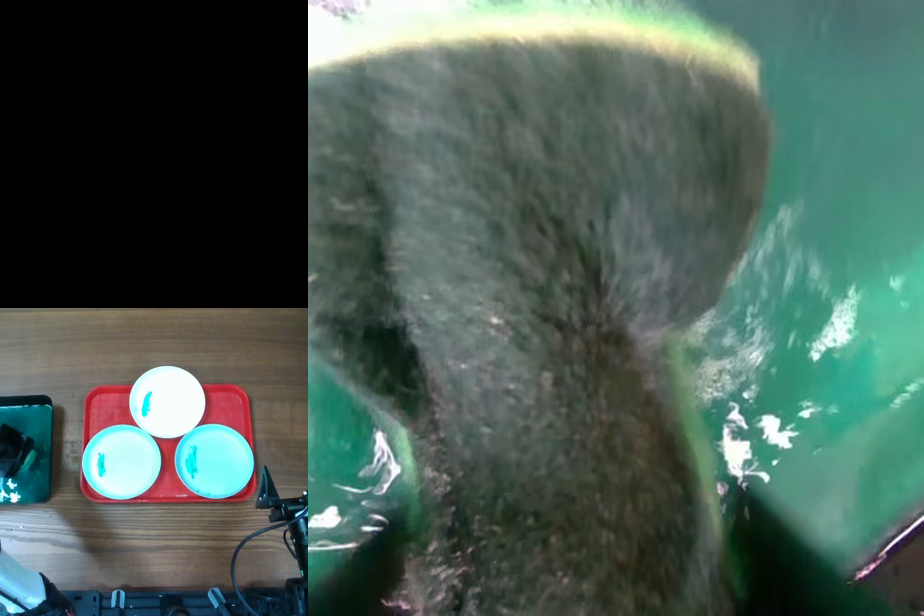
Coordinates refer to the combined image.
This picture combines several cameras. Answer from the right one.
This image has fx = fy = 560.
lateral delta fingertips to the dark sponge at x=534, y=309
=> About 0.6 centimetres to the left, I think.
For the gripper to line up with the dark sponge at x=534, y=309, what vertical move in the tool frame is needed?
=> Moving 4.1 centimetres up aligns it.
